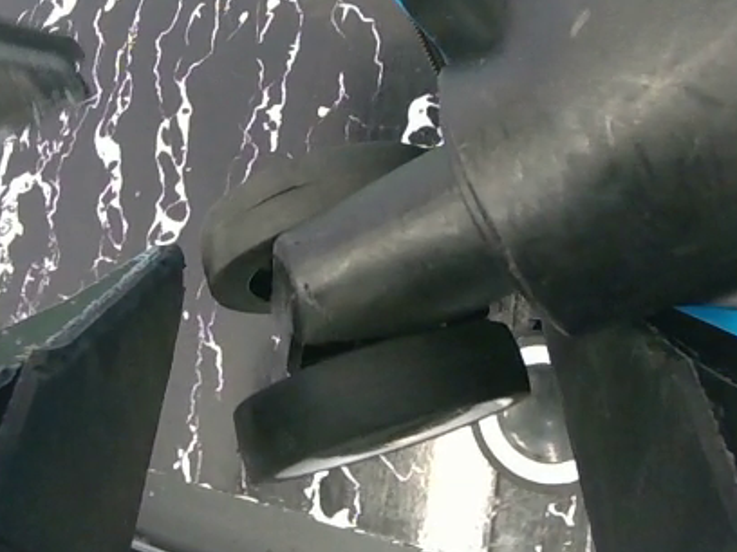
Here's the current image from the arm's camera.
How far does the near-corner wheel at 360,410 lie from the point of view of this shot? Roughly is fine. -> Approx. 11 cm
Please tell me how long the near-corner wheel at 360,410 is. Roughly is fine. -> Approx. 5 cm
